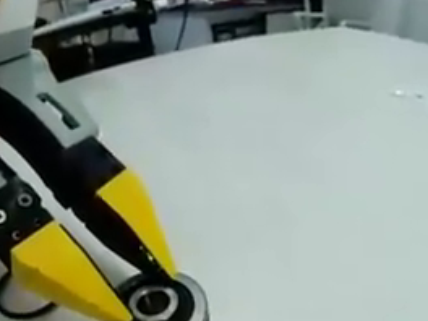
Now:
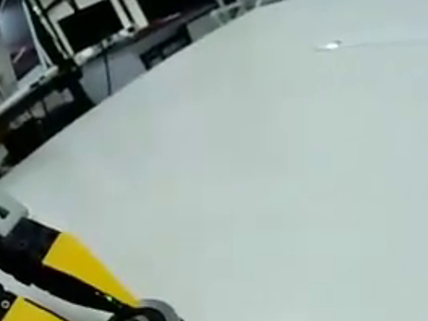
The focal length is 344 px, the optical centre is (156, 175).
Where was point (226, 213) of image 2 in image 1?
[277, 209]
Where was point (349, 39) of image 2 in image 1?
out of view
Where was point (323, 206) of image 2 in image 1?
[371, 242]
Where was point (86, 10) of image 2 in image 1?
out of view
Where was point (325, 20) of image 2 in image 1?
[408, 67]
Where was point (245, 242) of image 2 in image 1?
[290, 246]
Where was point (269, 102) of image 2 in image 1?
[341, 121]
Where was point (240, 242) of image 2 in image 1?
[285, 244]
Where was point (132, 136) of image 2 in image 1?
[194, 97]
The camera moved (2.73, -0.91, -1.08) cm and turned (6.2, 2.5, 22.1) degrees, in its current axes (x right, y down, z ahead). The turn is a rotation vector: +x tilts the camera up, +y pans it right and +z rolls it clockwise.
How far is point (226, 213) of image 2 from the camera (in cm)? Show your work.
In image 1: (277, 209)
Lens distortion: too large to triangulate
Estimated depth: about 20.7 cm
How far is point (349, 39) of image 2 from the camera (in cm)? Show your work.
In image 1: out of view, so can't triangulate
Estimated depth: about 37.5 cm
